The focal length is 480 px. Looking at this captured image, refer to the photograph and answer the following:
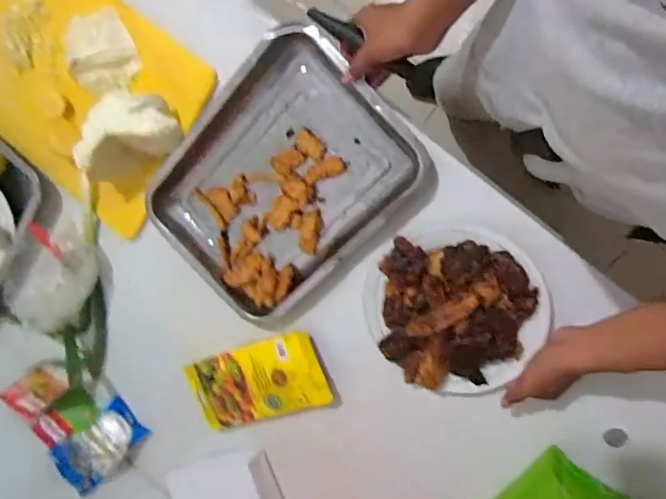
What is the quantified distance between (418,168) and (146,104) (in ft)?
1.154

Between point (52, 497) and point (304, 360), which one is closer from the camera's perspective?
point (304, 360)

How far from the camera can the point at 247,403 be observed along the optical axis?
710 millimetres

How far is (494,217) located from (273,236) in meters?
0.293

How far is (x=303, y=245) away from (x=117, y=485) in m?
0.538

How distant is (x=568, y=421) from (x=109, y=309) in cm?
74.5

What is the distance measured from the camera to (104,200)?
2.283 feet

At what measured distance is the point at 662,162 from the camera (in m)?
0.253

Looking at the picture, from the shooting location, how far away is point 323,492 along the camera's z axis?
28.48 inches

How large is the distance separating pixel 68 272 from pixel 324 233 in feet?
1.241

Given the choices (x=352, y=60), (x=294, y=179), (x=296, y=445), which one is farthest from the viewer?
(x=296, y=445)

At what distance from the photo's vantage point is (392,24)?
479 mm

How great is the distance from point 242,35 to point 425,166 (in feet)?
1.061

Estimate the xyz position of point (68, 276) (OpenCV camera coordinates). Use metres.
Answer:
(-0.382, 0.039, 0.697)

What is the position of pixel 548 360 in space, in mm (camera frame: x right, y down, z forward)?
(222, 115, 496)

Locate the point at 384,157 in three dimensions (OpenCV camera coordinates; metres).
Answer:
(0.065, -0.116, 0.607)

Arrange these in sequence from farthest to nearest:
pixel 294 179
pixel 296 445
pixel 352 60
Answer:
pixel 296 445, pixel 294 179, pixel 352 60

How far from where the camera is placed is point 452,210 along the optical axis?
58.1cm

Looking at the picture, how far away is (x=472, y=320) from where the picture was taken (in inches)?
22.27

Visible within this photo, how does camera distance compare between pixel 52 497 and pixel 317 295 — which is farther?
pixel 52 497

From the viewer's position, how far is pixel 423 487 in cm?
70.9

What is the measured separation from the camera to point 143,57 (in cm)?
65.9
